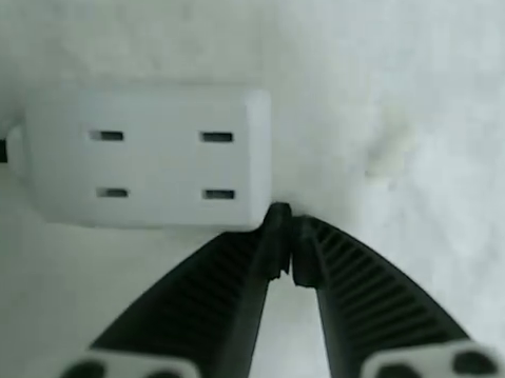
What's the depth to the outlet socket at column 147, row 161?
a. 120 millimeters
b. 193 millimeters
a. 120 millimeters
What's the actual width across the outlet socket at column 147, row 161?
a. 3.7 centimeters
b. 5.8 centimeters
a. 3.7 centimeters
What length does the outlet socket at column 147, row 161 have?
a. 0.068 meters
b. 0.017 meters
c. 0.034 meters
a. 0.068 meters
